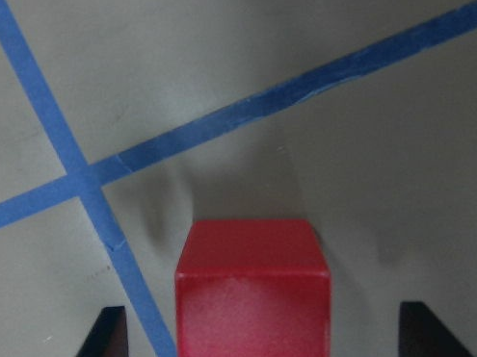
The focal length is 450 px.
> My hand camera: how far up or down to the red block from my aim?
0.8 inches up
> i need the depth for the red block
5.6 inches
